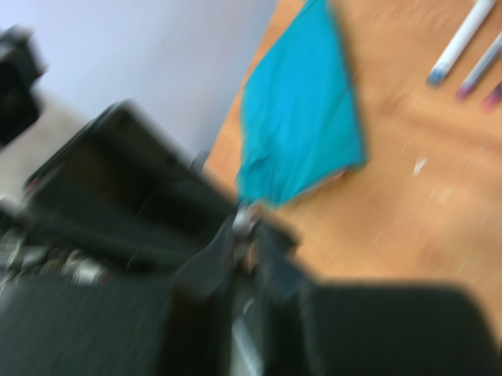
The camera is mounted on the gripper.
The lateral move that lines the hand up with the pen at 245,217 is 0.5 cm right.
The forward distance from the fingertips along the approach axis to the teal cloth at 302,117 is 28.6 cm.
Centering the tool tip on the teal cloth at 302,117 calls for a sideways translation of 8.5 cm right.
